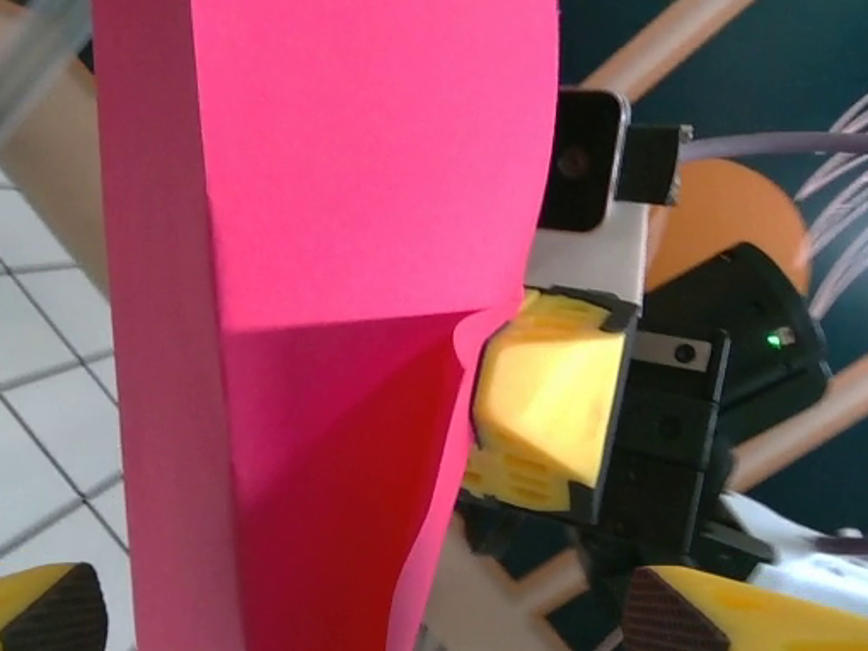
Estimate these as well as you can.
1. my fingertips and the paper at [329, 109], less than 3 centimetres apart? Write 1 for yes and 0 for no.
0
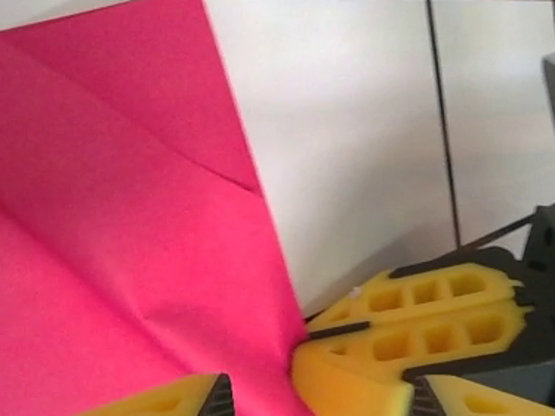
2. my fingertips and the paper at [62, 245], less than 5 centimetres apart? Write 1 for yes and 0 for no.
0
